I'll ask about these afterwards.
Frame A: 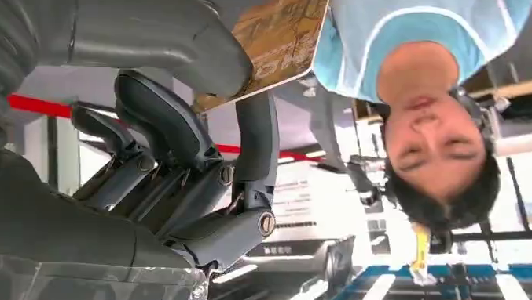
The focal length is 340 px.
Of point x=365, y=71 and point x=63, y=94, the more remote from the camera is point x=63, y=94.
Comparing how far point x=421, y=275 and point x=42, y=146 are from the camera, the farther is point x=42, y=146.
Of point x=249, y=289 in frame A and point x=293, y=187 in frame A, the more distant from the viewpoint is point x=293, y=187 in frame A.
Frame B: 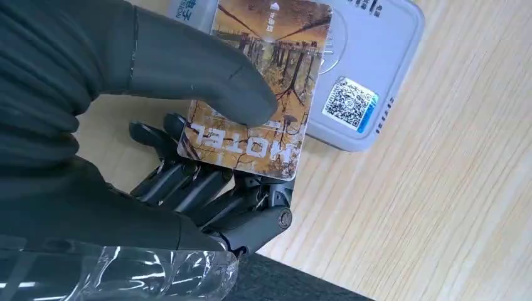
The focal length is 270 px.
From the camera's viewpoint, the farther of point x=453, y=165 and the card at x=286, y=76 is point x=453, y=165.
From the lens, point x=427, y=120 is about 0.2 meters away.
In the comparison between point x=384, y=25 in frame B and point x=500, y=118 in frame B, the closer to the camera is point x=384, y=25 in frame B.
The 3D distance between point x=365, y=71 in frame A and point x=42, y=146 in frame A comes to 3.8 meters.
